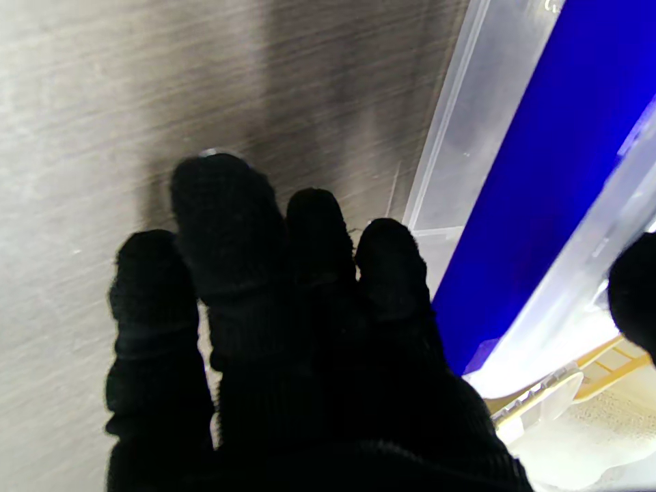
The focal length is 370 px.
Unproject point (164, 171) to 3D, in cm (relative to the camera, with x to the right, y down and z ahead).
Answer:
(-4.6, -2.1, 10.6)

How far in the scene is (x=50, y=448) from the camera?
0.517 feet

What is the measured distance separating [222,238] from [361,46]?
0.07 metres

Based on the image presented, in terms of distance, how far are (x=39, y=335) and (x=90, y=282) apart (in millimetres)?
26

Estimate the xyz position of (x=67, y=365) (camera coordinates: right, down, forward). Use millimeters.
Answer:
(-92, 42, 134)

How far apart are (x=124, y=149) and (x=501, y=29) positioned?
12.5 cm

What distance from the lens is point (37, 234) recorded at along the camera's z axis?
0.332 ft

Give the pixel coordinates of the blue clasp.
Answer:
(539, 193)

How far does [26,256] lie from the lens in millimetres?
104

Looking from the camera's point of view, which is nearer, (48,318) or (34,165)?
(34,165)

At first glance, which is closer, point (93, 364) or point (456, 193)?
point (93, 364)

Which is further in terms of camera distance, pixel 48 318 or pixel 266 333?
pixel 48 318

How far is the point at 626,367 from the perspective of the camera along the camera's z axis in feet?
1.70

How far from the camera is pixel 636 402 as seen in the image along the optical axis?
0.47 metres

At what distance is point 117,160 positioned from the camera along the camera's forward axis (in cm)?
9.9

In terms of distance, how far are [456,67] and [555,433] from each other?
524 mm

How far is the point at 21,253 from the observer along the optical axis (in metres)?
0.10

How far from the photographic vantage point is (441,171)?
157 millimetres
